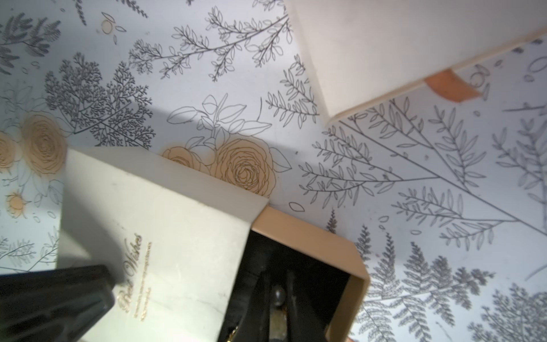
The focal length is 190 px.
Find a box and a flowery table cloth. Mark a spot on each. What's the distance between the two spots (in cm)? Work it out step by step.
Box: at (152, 219), depth ≈ 8.5 cm
Flowery table cloth: at (181, 79), depth ≈ 11.2 cm
Gap across the image ≈ 7.0 cm
Depth gap = 11.2 - 8.5 = 2.7 cm
Total distance = √(gap across the image² + depth gap²) = √(7.0² + 2.7²) = 7.5 cm
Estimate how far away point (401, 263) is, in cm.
10.3
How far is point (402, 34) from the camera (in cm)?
6.0
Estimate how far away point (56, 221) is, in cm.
14.3
